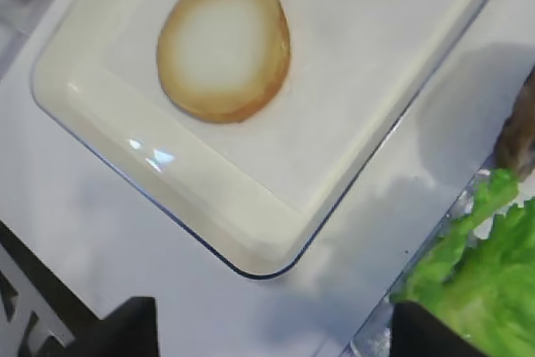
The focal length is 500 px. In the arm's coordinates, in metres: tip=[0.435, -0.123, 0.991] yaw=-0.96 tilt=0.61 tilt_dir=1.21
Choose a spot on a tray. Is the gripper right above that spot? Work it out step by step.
Tray: pixel (252, 186)
Going straight down, the gripper lands at: (391, 299)
Error right in the image: about -0.089 m
Error up in the image: about 0.071 m
Image right, in the arm's axes = (cos(yaw), sin(yaw)) = (cos(-0.96), sin(-0.96)) = (0.574, -0.819)
Image up, in the arm's axes = (-sin(yaw), cos(yaw)) = (0.819, 0.574)
Move = error right * image right + error up * image up = -0.089 * (0.574, -0.819) + 0.071 * (0.819, 0.574) = (0.007, 0.114) m
Target = tip + move = (0.435, -0.123) + (0.007, 0.114) = (0.442, -0.009) m
Length of the move = sqrt(0.007^2 + 0.114^2) = 0.114 m
Lined up (within 0.02 m)? 0.114 >= 0.02, so no
